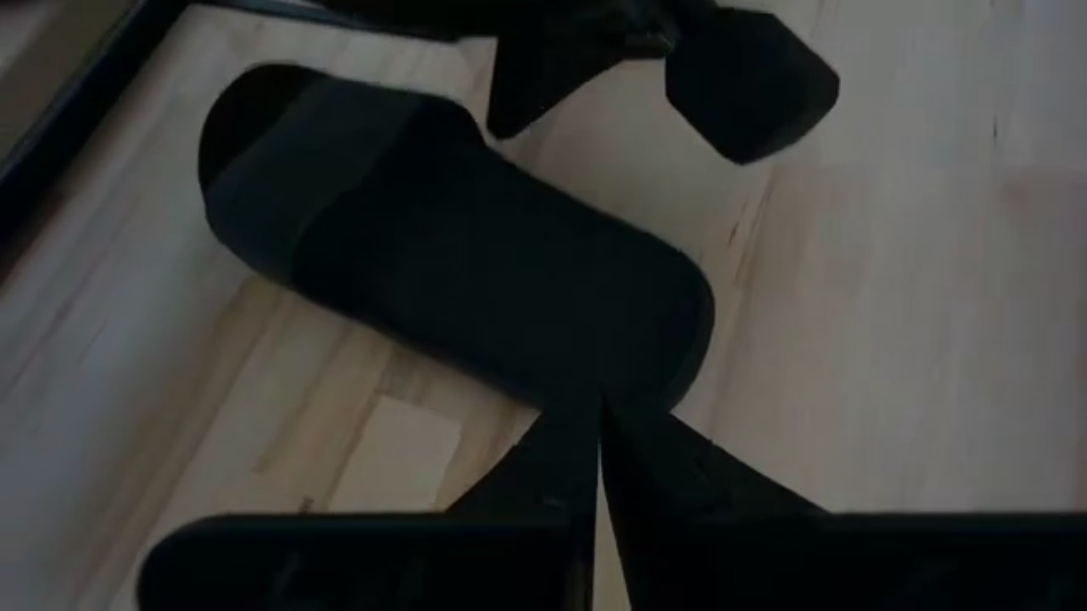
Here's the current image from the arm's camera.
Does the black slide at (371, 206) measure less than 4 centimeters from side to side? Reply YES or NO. NO
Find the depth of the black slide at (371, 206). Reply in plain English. Looking through the camera, the black slide at (371, 206) is about 24.2 centimeters away.
